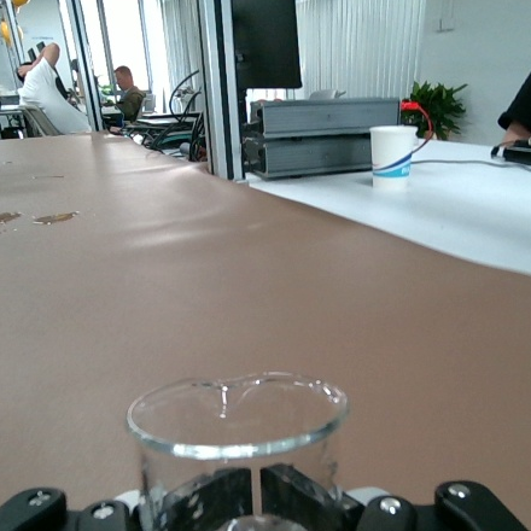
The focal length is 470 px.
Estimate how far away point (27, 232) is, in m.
0.50
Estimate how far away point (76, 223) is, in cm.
52.2
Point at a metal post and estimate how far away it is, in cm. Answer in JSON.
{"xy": [220, 86], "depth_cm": 63.1}
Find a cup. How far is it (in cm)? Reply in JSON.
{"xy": [241, 496], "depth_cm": 9.7}
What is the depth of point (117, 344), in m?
0.27
